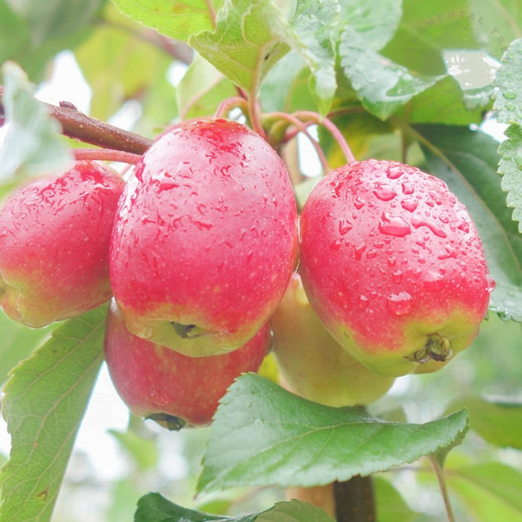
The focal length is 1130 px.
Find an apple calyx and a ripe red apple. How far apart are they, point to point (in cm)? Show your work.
Apple calyx: at (433, 350), depth ≈ 24.6 cm
Ripe red apple: at (205, 239), depth ≈ 22.9 cm
Difference across the image ≈ 5.4 cm
Depth difference = 24.6 − 22.9 = 1.7 cm
Straight-line distance = √(difference across the image² + depth difference²) = √(5.4² + 1.7²) = 5.7 cm
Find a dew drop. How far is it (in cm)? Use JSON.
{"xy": [429, 226], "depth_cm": 24.0}
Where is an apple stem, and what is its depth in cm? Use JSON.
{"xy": [105, 155], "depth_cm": 26.2}
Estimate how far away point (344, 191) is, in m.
0.250
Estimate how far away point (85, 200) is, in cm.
25.6
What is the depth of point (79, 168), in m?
0.261
